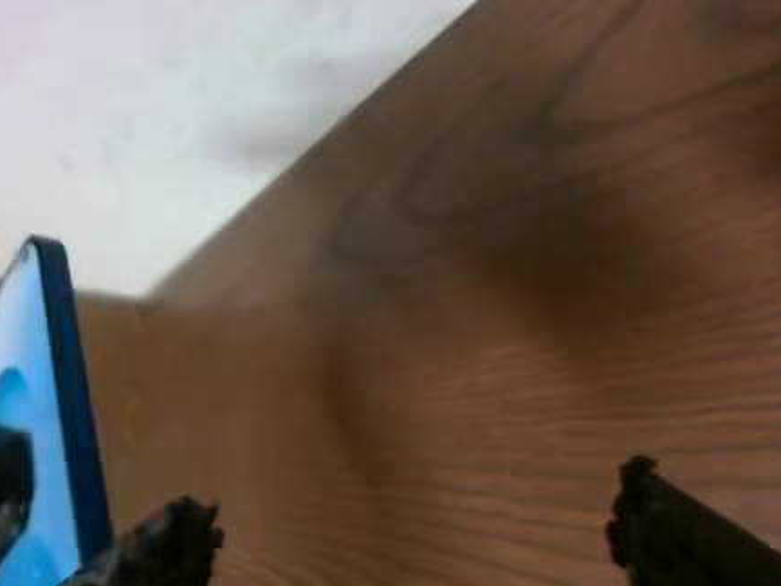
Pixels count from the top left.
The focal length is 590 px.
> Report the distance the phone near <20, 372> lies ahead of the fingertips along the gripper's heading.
Looks like 63 mm.
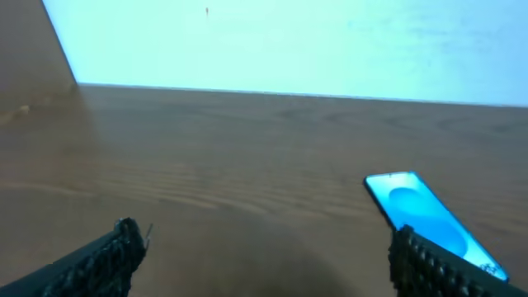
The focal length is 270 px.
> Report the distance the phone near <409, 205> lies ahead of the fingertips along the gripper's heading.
Looks like 183 mm.
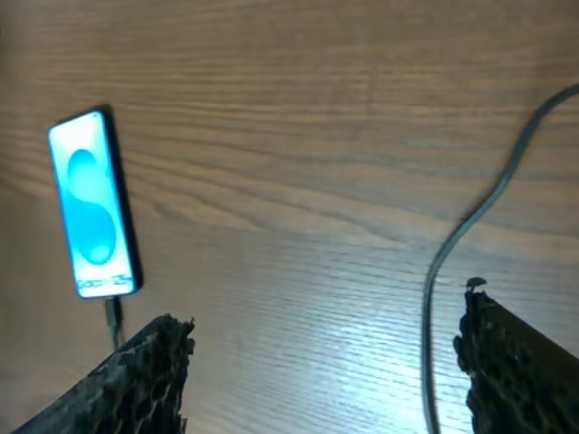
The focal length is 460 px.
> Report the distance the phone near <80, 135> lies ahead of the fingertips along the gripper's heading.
Looks like 303 mm.
